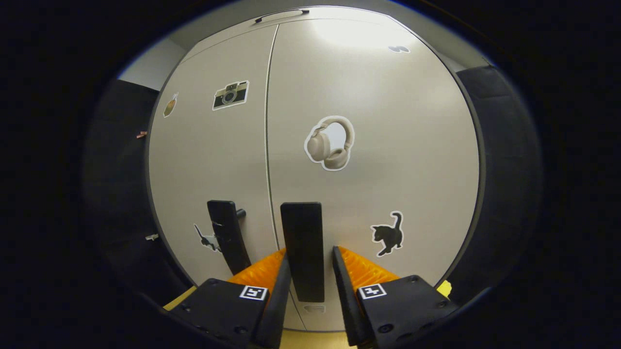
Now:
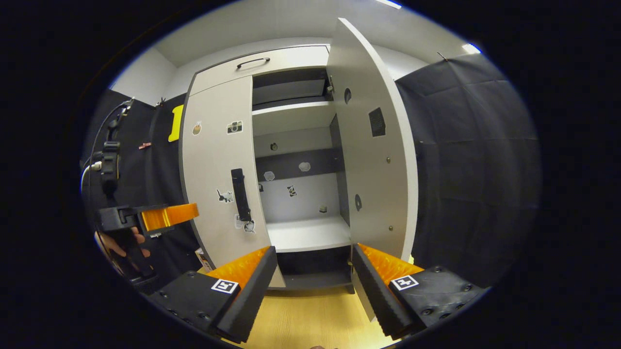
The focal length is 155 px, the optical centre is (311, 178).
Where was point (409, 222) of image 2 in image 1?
moved
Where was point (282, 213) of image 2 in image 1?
hidden
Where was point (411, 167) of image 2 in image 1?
moved
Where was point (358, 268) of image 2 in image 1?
on the gripper
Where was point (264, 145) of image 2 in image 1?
hidden
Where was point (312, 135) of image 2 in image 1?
hidden
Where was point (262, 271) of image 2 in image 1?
on the gripper
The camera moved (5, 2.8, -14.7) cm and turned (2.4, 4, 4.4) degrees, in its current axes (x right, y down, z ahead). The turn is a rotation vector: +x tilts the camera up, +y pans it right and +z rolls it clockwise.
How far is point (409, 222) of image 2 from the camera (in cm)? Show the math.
Same point in image 1: it moved, so can't triangulate
Depth ≈ 12.2 cm
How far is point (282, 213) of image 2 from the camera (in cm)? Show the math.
Same point in image 1: hidden, so can't triangulate
Depth ≈ 64.2 cm
